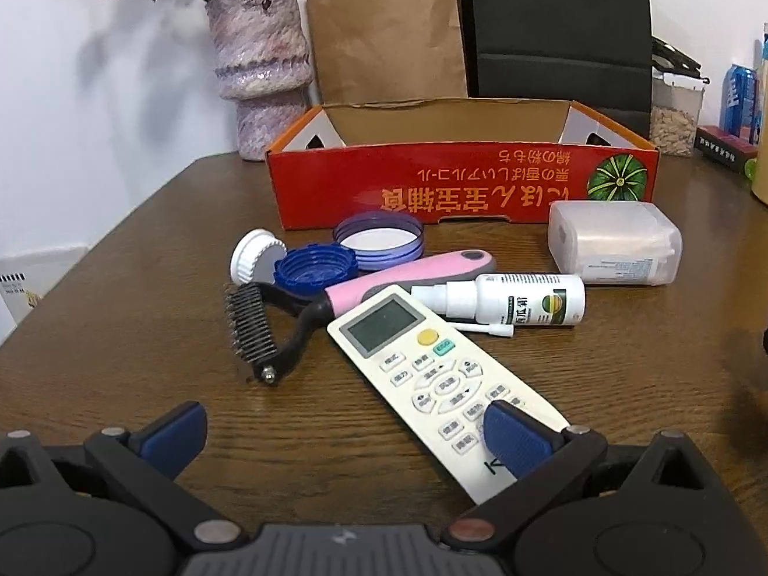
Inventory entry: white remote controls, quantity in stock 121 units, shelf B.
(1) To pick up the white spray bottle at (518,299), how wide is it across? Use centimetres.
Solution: 2.7
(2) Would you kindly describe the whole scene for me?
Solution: A dark wooden table holds a white remote control, a pink-handled grooming comb, a small white bottle, several round caps and a translucent plastic container. An open red cardboard box sits behind them, with a dark chair back and a brown paper item further back. Black gripper fingers with blue pads are visible at the bottom of the view.
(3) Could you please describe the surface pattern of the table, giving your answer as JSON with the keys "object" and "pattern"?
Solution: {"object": "table", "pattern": "dark brown wood grain"}
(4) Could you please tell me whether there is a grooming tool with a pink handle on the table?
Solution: Yes, there is a grooming tool with a pink and black handle on the table.
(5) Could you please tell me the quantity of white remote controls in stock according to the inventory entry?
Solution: The inventory entry lists 121 units in stock.
